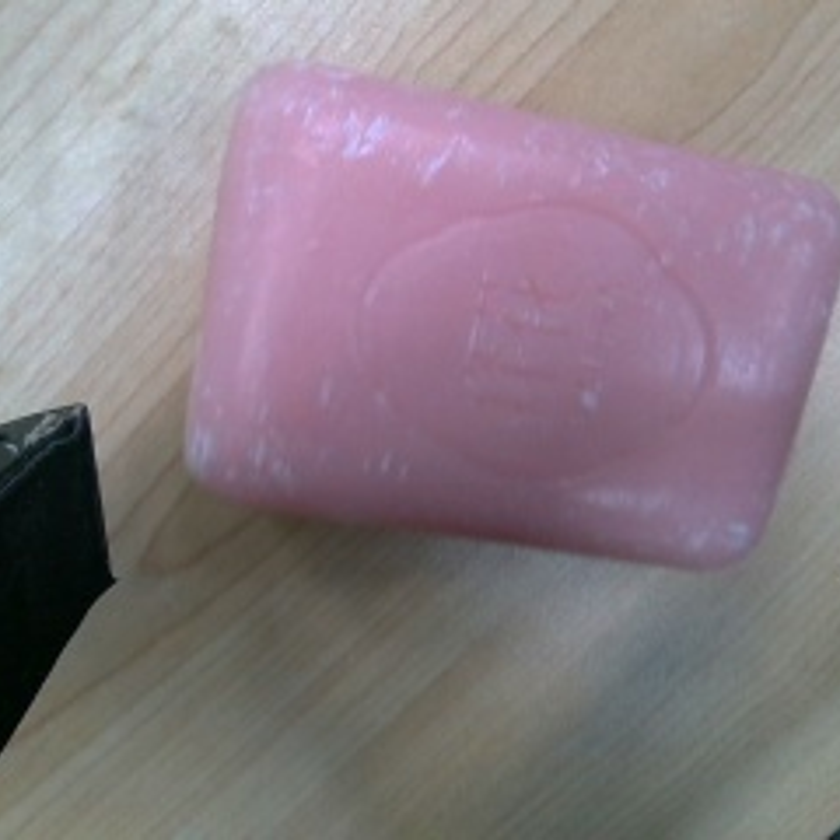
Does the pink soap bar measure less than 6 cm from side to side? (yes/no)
Yes.

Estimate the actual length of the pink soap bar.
Approx. 7.0 cm.

